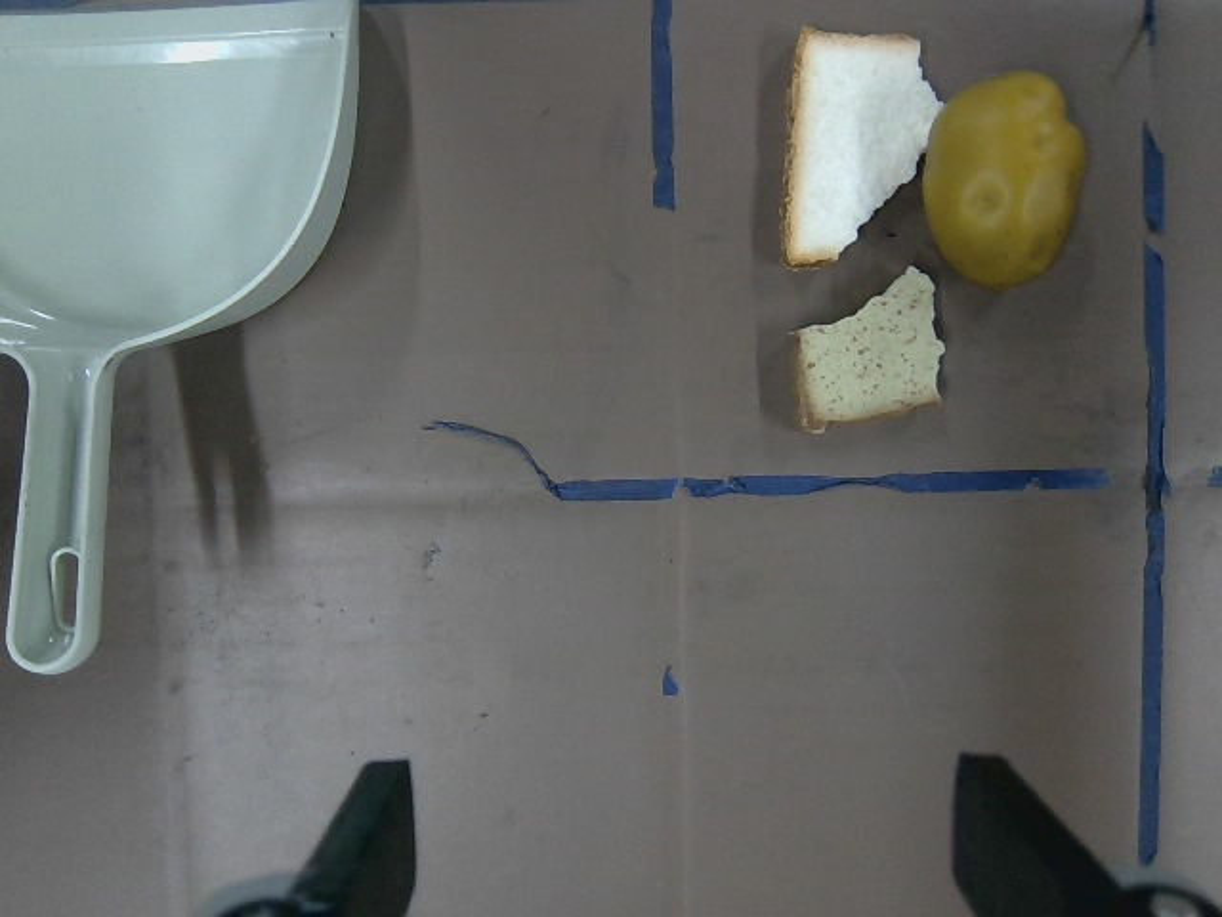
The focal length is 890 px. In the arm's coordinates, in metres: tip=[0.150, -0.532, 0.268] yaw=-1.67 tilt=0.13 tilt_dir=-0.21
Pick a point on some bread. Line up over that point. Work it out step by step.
Bread: at (863, 106)
Where the gripper would land: (634, 587)
Offset right in the picture: about 0.108 m
Offset up in the picture: about 0.222 m
Picture right, in the arm's axes = (cos(yaw), sin(yaw)) = (cos(-1.67), sin(-1.67)) = (-0.099, -0.995)
Picture up, in the arm's axes = (-sin(yaw), cos(yaw)) = (0.995, -0.099)
Move = offset right * picture right + offset up * picture up = 0.108 * (-0.099, -0.995) + 0.222 * (0.995, -0.099) = (0.210, -0.129) m
New position = tip + move = (0.150, -0.532) + (0.210, -0.129) = (0.360, -0.661) m
Distance to move = sqrt(0.210^2 + (-0.129)^2) = 0.246 m
Already lined up (within 0.02 m)? 0.246 >= 0.02, so no
